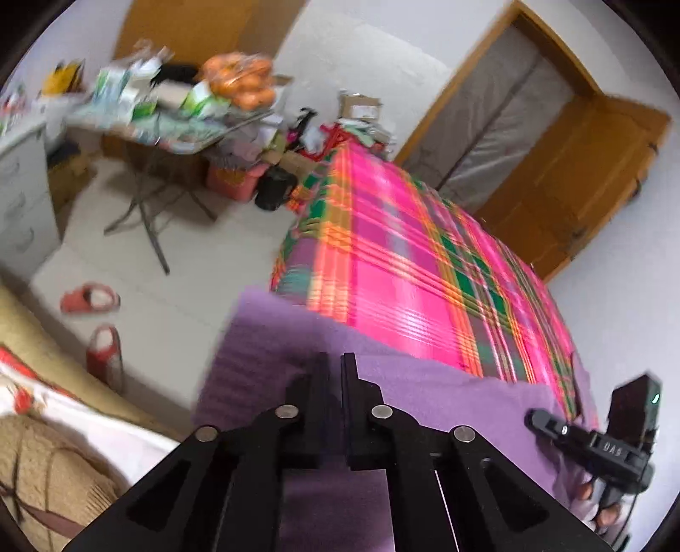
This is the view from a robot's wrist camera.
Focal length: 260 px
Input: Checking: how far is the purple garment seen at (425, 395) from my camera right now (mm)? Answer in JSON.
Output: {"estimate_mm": 145}
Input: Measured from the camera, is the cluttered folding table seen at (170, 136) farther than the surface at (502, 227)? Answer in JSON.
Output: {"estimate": false}
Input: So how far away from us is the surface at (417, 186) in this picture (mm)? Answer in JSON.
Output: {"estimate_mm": 486}
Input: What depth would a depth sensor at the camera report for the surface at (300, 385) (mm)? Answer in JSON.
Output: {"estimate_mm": 98}
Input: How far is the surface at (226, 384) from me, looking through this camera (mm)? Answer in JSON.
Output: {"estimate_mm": 99}
